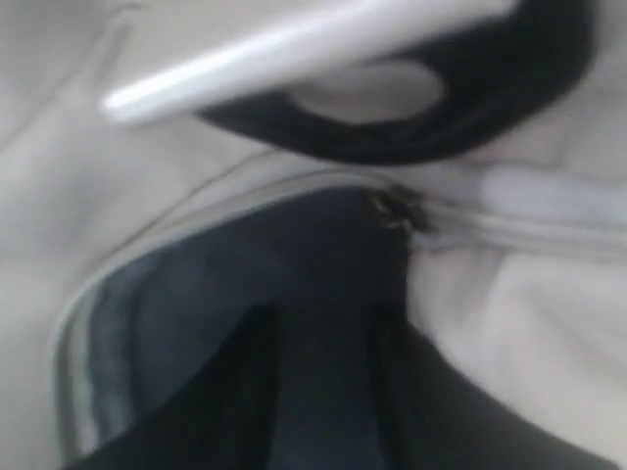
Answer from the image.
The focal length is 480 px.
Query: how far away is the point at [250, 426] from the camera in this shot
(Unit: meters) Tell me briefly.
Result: The point at [250, 426] sits 0.08 meters from the camera.
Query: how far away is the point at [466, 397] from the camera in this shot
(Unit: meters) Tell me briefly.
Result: The point at [466, 397] sits 0.08 meters from the camera.
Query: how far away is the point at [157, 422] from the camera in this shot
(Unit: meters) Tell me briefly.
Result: The point at [157, 422] sits 0.07 meters from the camera.
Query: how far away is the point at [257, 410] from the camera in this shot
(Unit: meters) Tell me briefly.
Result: The point at [257, 410] sits 0.09 meters from the camera.
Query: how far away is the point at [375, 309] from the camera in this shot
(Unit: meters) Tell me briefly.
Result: The point at [375, 309] sits 0.11 meters from the camera.
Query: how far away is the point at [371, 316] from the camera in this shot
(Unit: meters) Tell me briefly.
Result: The point at [371, 316] sits 0.11 meters from the camera.
